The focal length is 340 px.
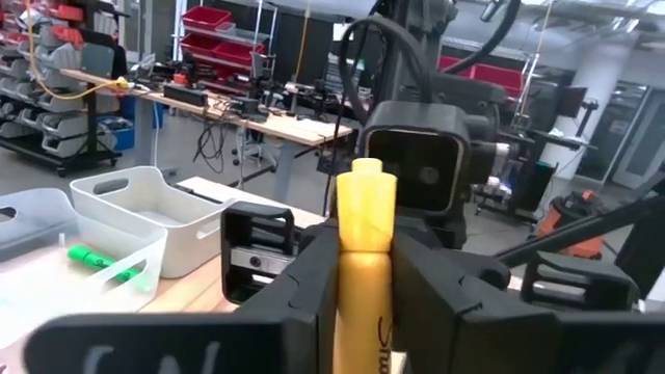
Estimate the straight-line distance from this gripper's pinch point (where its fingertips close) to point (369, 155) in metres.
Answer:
0.07

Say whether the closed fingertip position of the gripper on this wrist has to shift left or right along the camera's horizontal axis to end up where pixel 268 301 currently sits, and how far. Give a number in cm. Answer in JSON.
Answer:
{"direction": "left", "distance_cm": 2.3}

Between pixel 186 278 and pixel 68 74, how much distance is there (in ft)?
7.88

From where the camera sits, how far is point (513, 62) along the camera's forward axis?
3.80 meters

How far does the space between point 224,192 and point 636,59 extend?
4.87 m

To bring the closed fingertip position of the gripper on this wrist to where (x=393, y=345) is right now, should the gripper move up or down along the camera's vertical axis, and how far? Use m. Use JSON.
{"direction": "down", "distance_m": 0.026}

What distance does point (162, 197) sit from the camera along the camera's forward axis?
0.56 meters

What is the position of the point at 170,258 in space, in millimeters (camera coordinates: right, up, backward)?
(-198, -82, -403)

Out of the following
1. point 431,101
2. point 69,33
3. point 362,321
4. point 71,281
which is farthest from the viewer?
point 69,33

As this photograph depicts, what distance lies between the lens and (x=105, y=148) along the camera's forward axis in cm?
266.1

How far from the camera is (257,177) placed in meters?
3.00

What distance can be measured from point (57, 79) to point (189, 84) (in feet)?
2.65

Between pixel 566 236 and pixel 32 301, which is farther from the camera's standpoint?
pixel 566 236

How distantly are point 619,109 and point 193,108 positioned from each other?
4454 mm

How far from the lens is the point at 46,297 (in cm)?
35.6

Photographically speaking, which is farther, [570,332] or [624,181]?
[624,181]

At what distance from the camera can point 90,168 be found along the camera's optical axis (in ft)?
8.29

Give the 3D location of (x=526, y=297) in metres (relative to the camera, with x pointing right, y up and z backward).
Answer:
(0.087, -0.049, -0.152)

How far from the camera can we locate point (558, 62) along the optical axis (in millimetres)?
3837

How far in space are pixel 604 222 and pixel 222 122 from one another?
177.6 centimetres

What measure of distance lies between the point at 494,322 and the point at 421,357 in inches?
1.31

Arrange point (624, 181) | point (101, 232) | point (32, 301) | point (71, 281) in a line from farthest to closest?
1. point (624, 181)
2. point (101, 232)
3. point (71, 281)
4. point (32, 301)

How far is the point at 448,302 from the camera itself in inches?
2.47

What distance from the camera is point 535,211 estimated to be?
11.377ft

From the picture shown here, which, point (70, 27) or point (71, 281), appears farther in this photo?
point (70, 27)

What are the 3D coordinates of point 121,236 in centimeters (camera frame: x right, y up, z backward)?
(-27.1, -5.9, -42.2)

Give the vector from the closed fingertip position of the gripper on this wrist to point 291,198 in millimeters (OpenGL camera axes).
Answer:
(-349, -50, -2498)
